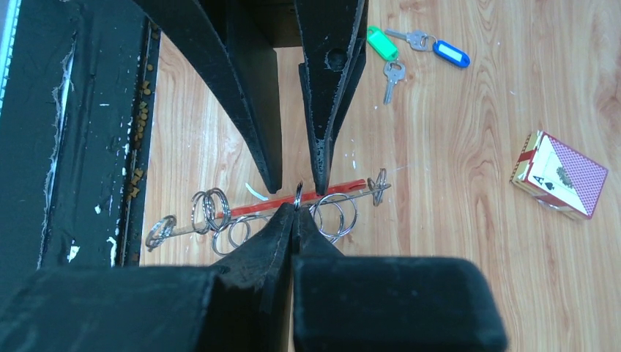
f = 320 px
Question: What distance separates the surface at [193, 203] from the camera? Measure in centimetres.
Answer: 31.1

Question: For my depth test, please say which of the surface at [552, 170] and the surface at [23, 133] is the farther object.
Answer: surface at [552, 170]

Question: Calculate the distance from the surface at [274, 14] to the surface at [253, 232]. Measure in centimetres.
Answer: 22.9

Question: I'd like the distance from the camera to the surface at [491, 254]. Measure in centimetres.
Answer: 34.6

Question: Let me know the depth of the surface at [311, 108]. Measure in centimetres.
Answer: 12.6

